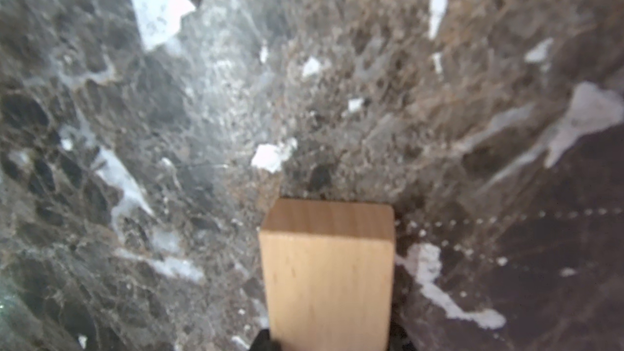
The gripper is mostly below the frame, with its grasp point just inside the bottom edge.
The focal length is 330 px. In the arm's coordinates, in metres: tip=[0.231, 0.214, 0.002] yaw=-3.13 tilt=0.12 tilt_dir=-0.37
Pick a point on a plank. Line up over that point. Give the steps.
Plank: pixel (327, 243)
Where the gripper would land: (330, 345)
Gap right in the image ≈ 0.000 m
Gap up in the image ≈ 0.040 m
Image right, in the arm's axes = (cos(yaw), sin(yaw)) = (cos(-3.13), sin(-3.13)) = (-1.000, -0.012)
Image up, in the arm's axes = (-sin(yaw), cos(yaw)) = (0.012, -1.000)
Move = gap right * image right + gap up * image up = 0.000 * (-1.000, -0.012) + 0.040 * (0.012, -1.000) = (0.000, -0.040) m
Goal = tip + move = (0.231, 0.214) + (0.000, -0.040) = (0.231, 0.174) m
Distance to move = sqrt(0.000^2 + (-0.040)^2) = 0.040 m
Already lined up (within 0.02 m)? 0.040 >= 0.02, so no
